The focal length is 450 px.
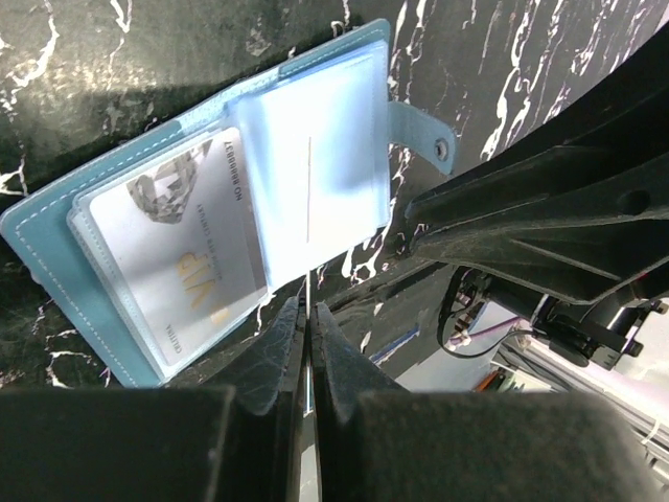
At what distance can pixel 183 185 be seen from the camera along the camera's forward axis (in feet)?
0.478

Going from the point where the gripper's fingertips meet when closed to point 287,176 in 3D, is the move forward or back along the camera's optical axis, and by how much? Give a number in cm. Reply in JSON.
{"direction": "forward", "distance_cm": 3.2}

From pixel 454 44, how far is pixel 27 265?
22.5cm

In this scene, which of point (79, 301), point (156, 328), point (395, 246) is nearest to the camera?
point (79, 301)

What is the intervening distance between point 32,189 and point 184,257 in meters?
0.053

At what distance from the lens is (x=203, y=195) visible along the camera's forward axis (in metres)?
0.153

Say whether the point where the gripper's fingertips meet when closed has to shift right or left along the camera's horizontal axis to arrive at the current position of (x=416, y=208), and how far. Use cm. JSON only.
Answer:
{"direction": "right", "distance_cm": 4.5}

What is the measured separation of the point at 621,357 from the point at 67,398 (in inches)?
19.18

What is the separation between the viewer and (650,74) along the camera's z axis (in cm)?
15.0

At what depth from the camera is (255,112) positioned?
0.514 ft

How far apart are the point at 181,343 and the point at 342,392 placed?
0.403ft

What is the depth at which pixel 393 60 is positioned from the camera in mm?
213

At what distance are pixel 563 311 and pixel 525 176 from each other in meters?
0.334

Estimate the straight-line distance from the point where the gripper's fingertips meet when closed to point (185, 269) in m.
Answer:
0.049

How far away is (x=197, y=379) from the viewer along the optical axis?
22.0cm

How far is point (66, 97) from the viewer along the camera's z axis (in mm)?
116

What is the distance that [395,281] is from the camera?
345 millimetres

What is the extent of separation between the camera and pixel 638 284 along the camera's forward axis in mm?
185

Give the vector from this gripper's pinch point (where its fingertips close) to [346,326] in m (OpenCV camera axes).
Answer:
(0.018, 0.035, 0.173)

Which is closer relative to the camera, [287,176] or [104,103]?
[104,103]

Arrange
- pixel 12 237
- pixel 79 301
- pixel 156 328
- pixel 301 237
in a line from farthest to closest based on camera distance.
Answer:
pixel 301 237
pixel 156 328
pixel 79 301
pixel 12 237

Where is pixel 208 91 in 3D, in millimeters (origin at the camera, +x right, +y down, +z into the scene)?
(-42, -53, 148)

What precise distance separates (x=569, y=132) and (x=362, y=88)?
79 mm

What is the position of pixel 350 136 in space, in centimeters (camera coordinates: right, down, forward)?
(0.7, -4.9, 19.5)

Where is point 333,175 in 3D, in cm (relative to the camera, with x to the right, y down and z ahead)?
(0.0, -3.3, 20.0)

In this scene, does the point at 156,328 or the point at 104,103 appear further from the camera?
the point at 156,328
